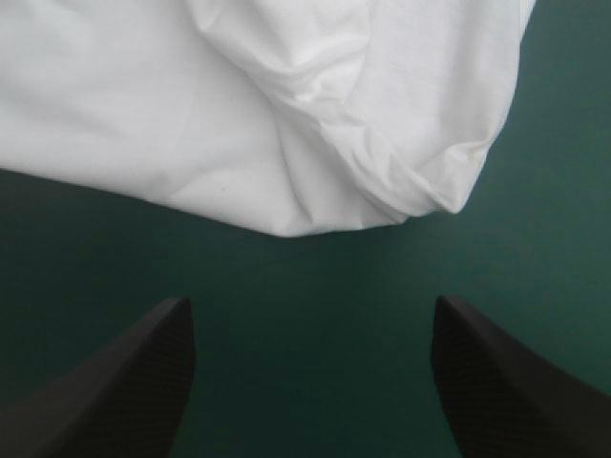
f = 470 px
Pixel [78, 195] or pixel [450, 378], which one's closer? pixel [450, 378]
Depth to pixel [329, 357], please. 24.5 centimeters
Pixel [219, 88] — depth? 22.7 centimeters
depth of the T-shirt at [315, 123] 22.7 centimeters
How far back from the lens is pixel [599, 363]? 23.5 centimeters
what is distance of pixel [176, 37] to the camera 22.3 centimeters
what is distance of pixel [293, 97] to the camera 22.4 centimeters
